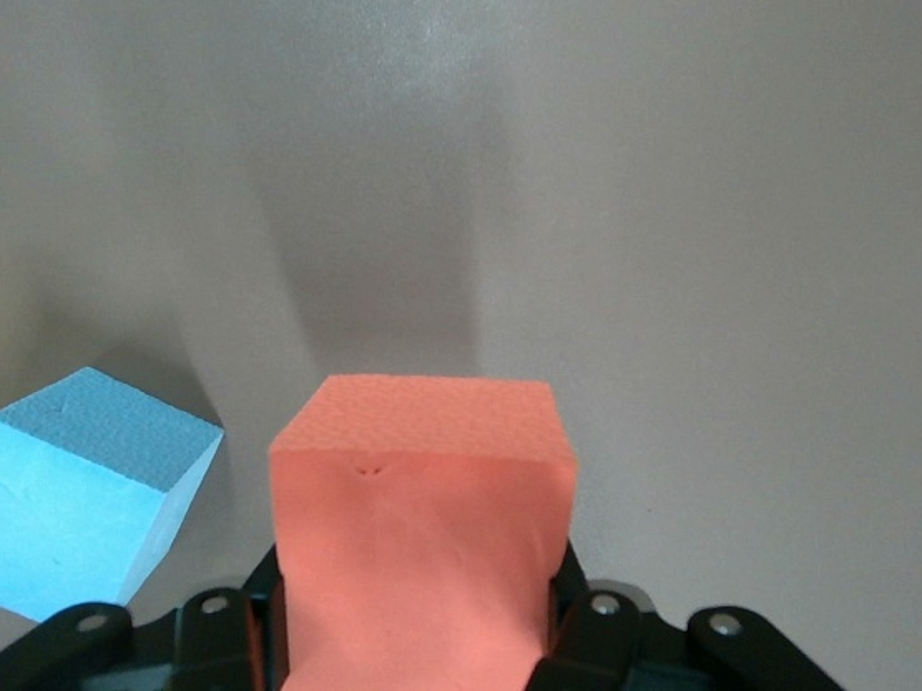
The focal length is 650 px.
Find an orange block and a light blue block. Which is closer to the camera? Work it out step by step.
Orange block: pixel (422, 489), depth ≈ 12.3 cm
Light blue block: pixel (83, 475), depth ≈ 20.2 cm
Compare the depths: 12.3 < 20.2
Closer to the camera: orange block
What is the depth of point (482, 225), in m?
0.251
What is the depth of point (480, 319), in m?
0.258
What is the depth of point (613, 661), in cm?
9.5
